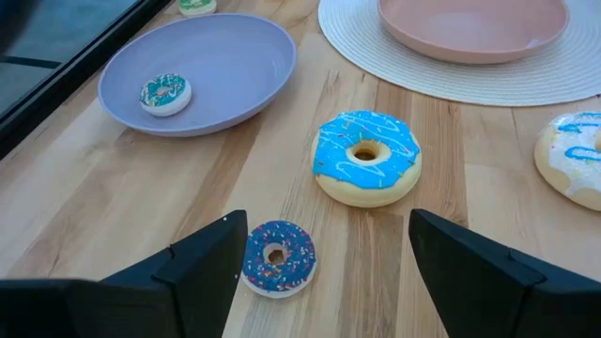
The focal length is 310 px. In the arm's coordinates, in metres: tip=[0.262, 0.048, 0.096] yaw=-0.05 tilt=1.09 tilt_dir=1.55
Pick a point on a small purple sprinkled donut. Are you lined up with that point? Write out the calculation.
Small purple sprinkled donut: pixel (280, 255)
Spot straight below the gripper: (330, 312)
Offset right in the picture ≈ -0.030 m
Offset up in the picture ≈ 0.032 m
Picture right, in the arm's axes = (cos(yaw), sin(yaw)) = (cos(-0.05), sin(-0.05)) = (0.999, -0.050)
Picture up, in the arm's axes = (-sin(yaw), cos(yaw)) = (0.050, 0.999)
Move = offset right × picture right + offset up × picture up = -0.030 × (0.999, -0.050) + 0.032 × (0.050, 0.999) = (-0.028, 0.033) m
Goal = tip + move = (0.262, 0.048) + (-0.028, 0.033) = (0.234, 0.081) m
Distance to move = √((-0.028)² + 0.033²) = 0.043 m
Lined up (within 0.02 m)? 0.043 ≥ 0.02, so no
